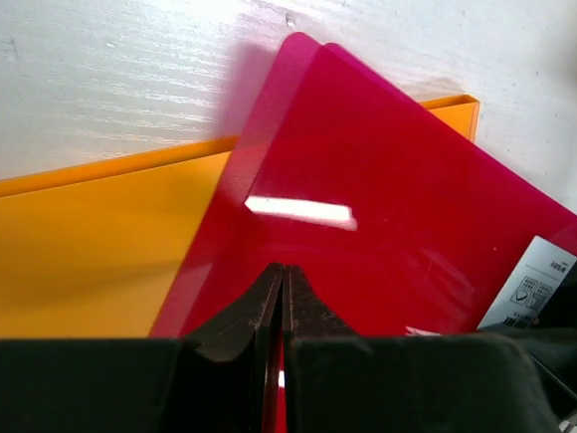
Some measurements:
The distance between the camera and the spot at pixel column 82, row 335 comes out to fourteen centimetres.
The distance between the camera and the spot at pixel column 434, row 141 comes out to nineteen centimetres.
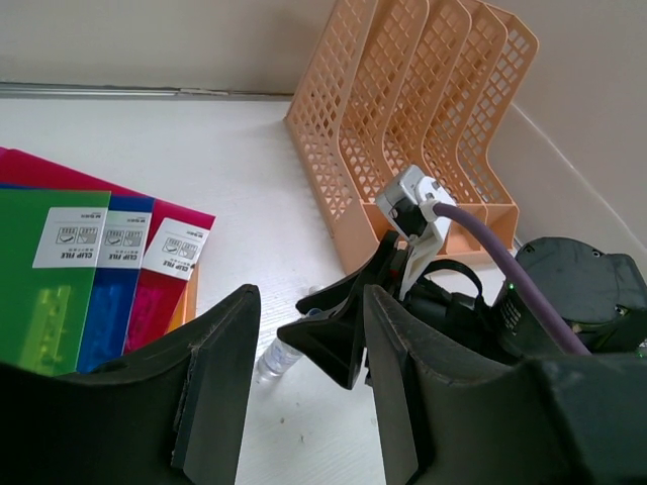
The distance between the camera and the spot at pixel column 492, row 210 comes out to sixty-five centimetres.
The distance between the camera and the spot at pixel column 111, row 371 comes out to seven centimetres.
